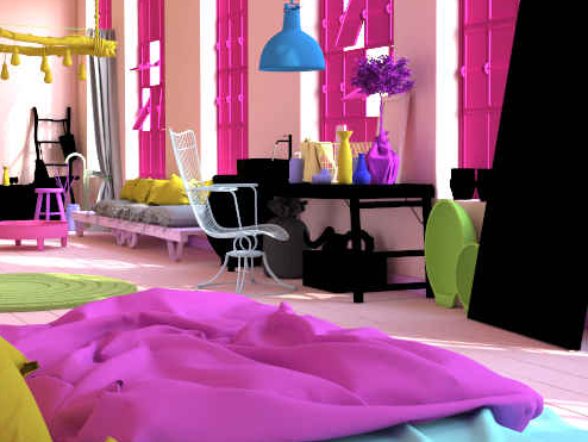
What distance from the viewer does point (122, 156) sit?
14.0 m

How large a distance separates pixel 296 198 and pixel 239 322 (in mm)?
4944

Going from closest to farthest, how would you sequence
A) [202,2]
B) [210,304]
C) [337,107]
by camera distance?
[210,304], [337,107], [202,2]

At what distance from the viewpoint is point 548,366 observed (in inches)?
209

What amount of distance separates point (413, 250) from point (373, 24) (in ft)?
7.11

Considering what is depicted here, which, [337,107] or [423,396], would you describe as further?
[337,107]

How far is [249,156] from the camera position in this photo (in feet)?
34.3

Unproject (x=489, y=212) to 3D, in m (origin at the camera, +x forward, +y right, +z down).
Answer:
(6.72, 1.21, -0.05)

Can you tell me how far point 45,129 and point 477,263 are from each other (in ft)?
33.4

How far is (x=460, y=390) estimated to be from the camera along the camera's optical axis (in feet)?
10.9

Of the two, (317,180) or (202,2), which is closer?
(317,180)

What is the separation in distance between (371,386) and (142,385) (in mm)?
710

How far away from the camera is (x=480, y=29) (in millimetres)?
7522

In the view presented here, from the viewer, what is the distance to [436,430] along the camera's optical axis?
3.19 metres

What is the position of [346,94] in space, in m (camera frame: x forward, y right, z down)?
(9.17, 0.45, -1.09)

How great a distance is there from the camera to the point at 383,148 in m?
7.67

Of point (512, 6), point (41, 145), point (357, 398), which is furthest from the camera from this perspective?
point (41, 145)

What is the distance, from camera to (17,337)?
3772 millimetres

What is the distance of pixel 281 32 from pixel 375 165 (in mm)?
1342

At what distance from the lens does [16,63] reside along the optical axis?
1043cm

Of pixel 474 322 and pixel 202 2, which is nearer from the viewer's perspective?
pixel 474 322

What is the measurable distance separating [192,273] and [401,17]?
2.85 m

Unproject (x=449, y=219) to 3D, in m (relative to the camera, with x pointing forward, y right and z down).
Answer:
(7.39, 1.06, -0.01)
